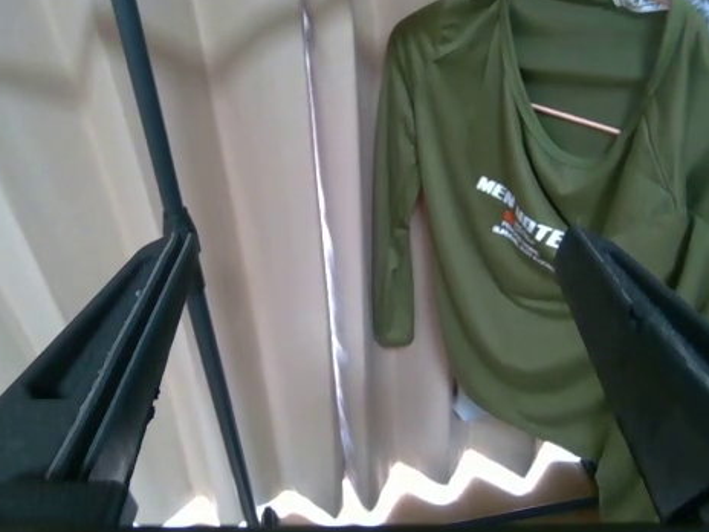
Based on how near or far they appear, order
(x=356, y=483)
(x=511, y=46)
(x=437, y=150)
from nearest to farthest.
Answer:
1. (x=511, y=46)
2. (x=437, y=150)
3. (x=356, y=483)

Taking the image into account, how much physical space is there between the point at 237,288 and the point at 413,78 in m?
0.432

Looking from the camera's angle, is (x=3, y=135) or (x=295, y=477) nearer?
(x=3, y=135)

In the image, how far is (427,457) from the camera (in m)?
1.124

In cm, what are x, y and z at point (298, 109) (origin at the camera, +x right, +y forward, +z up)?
(-7.2, 63.2, 19.8)

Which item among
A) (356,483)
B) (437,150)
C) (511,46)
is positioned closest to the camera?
(511,46)

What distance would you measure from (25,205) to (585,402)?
78.5cm

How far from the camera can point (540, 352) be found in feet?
2.226

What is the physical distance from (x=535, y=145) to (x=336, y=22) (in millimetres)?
262

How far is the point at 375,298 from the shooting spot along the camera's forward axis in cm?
83.9

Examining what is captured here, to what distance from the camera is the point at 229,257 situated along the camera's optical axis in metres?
0.794

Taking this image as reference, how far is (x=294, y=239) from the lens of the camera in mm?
751

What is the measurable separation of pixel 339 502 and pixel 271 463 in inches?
7.02

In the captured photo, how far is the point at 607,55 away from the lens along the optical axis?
48.9cm

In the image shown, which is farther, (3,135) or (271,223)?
(271,223)

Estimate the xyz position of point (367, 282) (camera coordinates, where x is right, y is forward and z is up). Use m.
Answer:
(0.018, 0.790, -0.025)

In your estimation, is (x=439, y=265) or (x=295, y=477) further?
(x=295, y=477)

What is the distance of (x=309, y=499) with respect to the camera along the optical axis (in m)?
1.161

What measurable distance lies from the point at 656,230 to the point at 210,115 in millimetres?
546

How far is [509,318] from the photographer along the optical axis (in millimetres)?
691

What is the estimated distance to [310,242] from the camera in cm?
74.3

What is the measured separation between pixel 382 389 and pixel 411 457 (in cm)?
26.7

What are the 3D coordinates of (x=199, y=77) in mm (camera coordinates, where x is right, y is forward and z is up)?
(-201, 639, 244)
